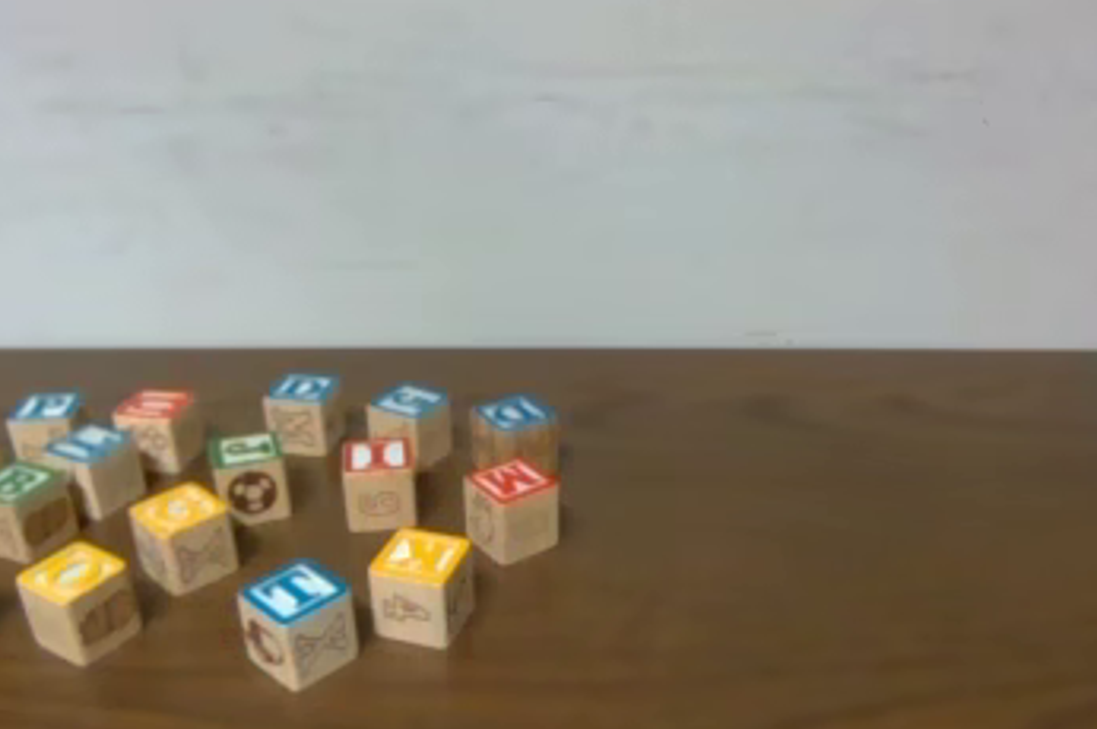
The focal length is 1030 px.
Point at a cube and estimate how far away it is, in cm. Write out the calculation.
Position in the image: (302, 641)
Opposite edges: (248, 653), (351, 596)
Span in the image = sqrt((351 - 248)**2 + (653 - 596)**2) = 118 px
Actual span ~ 4.3 cm
Distance from the camera = focal length * actual span / span in the image = 1030 * 4.3 / 118 = 37.5 cm
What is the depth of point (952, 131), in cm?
54.0
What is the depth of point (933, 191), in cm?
55.6
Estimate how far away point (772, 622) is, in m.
0.388
